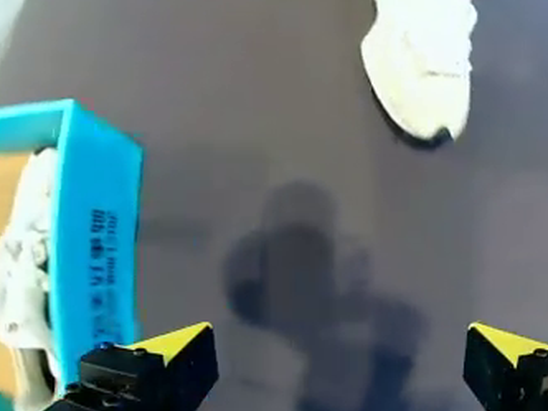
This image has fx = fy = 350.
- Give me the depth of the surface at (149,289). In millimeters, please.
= 359
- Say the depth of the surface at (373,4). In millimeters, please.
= 376
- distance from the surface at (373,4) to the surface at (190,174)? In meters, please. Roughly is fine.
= 0.30
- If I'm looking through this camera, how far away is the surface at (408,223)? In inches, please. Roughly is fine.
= 14
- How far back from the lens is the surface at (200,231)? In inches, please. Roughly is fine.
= 14
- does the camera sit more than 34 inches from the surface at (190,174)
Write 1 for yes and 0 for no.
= 0
